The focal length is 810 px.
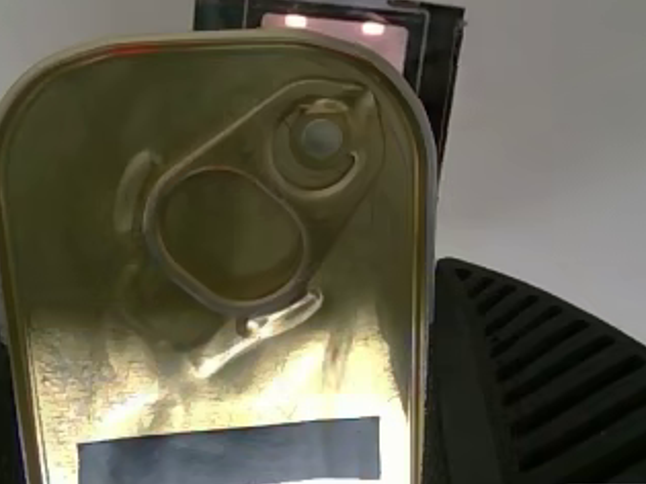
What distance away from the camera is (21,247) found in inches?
3.81

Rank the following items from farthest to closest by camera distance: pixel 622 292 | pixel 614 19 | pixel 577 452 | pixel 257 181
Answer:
1. pixel 622 292
2. pixel 614 19
3. pixel 257 181
4. pixel 577 452

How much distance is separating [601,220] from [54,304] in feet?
0.547

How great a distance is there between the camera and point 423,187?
0.339 ft

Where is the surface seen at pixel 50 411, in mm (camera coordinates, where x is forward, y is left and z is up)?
(101, 35, -21)

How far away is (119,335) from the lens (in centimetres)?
10.1

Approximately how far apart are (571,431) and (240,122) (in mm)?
51

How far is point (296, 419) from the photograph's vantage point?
106 millimetres

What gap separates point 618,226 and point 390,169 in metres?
0.142

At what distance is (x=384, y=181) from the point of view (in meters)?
0.102

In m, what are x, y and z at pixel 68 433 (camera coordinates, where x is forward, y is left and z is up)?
(0.102, 0.032, -0.024)

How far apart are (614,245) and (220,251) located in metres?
0.156

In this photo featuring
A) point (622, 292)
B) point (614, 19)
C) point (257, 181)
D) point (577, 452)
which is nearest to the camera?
point (577, 452)

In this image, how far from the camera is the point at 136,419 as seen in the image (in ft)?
0.337

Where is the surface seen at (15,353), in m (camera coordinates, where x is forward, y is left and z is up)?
(0.099, 0.038, -0.014)

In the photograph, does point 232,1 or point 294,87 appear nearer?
point 294,87

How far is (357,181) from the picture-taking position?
10.2 cm

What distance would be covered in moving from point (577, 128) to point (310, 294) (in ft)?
0.452

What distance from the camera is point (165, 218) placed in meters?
0.099

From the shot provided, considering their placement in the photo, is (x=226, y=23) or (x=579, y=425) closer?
(x=579, y=425)

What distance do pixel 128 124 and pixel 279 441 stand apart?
0.148 feet

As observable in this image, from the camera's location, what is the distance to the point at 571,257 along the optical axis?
0.745 ft

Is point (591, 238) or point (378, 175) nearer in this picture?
point (378, 175)
